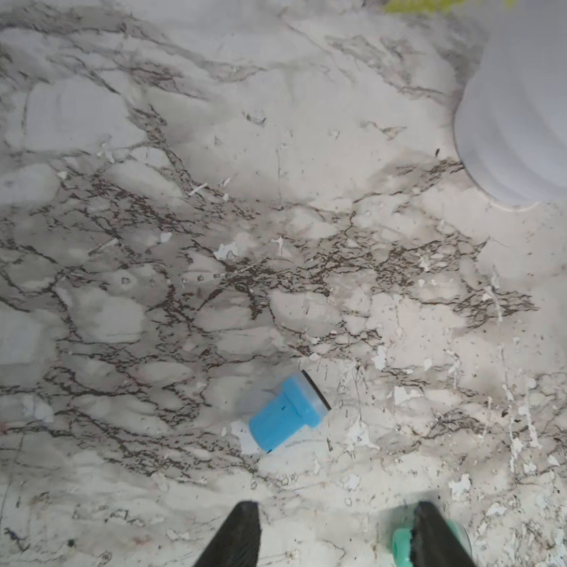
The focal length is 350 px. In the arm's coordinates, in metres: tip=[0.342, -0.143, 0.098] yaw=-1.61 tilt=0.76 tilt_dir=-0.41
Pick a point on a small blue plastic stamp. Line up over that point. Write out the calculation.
Small blue plastic stamp: pixel (300, 407)
Spot straight below the gripper: (275, 465)
Offset right in the picture ≈ 0.007 m
Offset up in the picture ≈ 0.026 m
Picture right, in the arm's axes = (cos(yaw), sin(yaw)) = (cos(-1.61), sin(-1.61)) = (-0.039, -0.999)
Picture up, in the arm's axes = (-sin(yaw), cos(yaw)) = (0.999, -0.039)
Move = offset right × picture right + offset up × picture up = 0.007 × (-0.039, -0.999) + 0.026 × (0.999, -0.039) = (0.026, -0.008) m
New position = tip + move = (0.342, -0.143) + (0.026, -0.008) = (0.368, -0.151) m
Length of the move = √(0.026² + (-0.008)²) = 0.027 m
Lined up already (within 0.02 m)? 0.027 ≥ 0.02, so no
